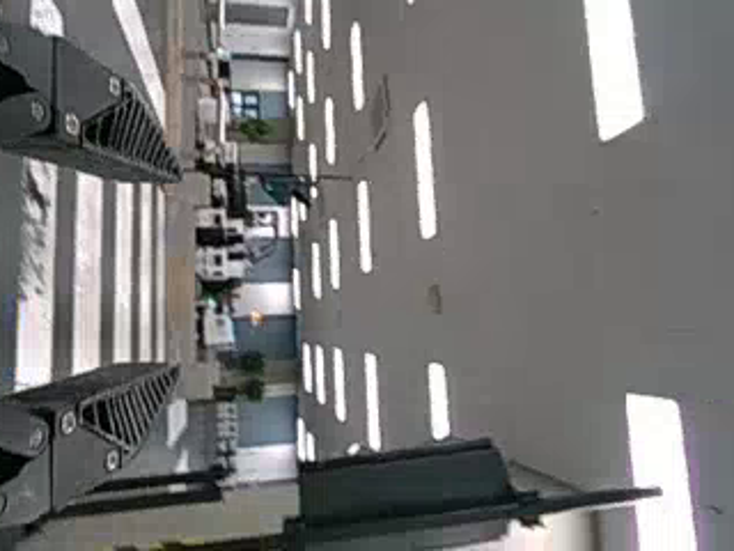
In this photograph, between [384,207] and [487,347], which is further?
[384,207]

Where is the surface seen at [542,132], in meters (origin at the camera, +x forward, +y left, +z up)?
(2.858, -0.992, 0.816)

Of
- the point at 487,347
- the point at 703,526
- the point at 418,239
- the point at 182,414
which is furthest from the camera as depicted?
the point at 182,414

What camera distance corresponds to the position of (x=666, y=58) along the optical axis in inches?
80.14

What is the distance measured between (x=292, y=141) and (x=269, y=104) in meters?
1.087

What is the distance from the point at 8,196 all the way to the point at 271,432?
11692 mm

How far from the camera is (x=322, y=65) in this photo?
926.7 cm

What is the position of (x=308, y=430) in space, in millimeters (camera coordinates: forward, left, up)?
(11884, 1419, -3724)

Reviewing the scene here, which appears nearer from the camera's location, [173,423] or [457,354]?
[457,354]

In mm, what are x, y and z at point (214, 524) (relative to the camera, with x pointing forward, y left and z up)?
(2149, 673, -1098)

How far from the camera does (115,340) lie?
144.91 inches

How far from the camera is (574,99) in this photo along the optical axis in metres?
2.579

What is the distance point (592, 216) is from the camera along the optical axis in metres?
2.485

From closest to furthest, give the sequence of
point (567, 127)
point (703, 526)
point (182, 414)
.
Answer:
point (703, 526) → point (567, 127) → point (182, 414)

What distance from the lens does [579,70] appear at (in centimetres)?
255.2

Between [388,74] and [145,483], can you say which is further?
[388,74]

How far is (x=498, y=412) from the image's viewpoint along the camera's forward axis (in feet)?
11.223

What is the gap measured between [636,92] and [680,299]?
906mm

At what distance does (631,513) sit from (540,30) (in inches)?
99.75

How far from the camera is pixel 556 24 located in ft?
8.878

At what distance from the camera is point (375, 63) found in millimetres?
6014

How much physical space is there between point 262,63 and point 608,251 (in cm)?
1195.6

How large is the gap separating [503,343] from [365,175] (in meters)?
3.761
